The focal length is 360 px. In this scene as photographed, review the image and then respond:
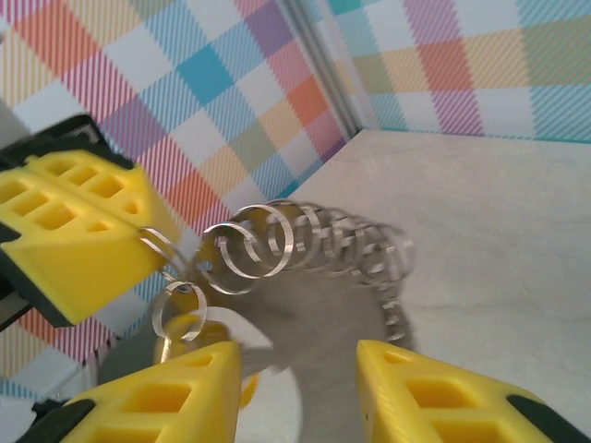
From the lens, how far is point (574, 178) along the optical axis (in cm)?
46.6

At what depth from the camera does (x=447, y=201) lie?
0.551 metres

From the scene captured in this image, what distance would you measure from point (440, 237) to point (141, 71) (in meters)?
0.584

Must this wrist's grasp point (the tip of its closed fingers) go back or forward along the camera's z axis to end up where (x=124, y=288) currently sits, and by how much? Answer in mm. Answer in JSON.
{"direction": "forward", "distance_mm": 21}

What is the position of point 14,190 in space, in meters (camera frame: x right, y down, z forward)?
(-0.094, -0.011, 0.122)

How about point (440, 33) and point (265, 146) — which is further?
point (265, 146)

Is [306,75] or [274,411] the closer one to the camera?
[274,411]

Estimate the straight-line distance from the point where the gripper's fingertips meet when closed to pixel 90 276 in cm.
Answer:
6.7

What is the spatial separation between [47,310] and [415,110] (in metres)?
0.743

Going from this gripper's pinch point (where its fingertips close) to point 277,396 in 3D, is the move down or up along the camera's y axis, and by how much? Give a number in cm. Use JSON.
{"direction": "down", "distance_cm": 18.1}

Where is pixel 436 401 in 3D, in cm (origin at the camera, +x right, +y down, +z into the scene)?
(2.9, 3.6, 7.3)

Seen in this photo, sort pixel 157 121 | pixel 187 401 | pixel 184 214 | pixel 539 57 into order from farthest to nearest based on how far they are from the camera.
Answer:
pixel 184 214 > pixel 157 121 > pixel 539 57 > pixel 187 401

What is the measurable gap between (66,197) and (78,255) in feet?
0.079

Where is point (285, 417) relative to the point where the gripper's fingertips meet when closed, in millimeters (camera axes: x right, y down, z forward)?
(-8, 193, 329)

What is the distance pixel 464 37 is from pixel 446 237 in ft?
1.025

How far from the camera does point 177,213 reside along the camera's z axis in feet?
2.474

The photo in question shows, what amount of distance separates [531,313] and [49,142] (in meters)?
0.432

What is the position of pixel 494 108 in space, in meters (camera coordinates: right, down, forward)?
(0.336, -0.189, 0.594)

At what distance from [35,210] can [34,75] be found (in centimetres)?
61.7

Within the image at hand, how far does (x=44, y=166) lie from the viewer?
12.9 centimetres

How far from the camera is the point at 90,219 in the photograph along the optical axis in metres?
0.110

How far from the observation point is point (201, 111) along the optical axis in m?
0.729

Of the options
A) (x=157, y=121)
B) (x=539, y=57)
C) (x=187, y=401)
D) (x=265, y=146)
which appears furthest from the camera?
(x=265, y=146)

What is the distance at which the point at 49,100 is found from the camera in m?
0.595

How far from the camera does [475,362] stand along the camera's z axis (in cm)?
36.4

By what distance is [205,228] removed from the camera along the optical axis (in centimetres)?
79.5

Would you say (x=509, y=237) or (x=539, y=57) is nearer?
(x=509, y=237)
